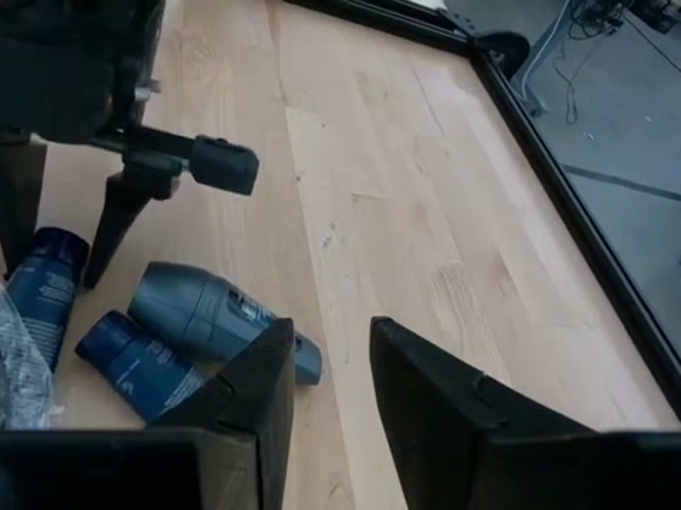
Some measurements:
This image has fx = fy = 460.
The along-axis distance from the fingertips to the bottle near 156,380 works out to 0.09 metres.
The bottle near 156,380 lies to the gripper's left.
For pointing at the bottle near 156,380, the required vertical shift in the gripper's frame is down.
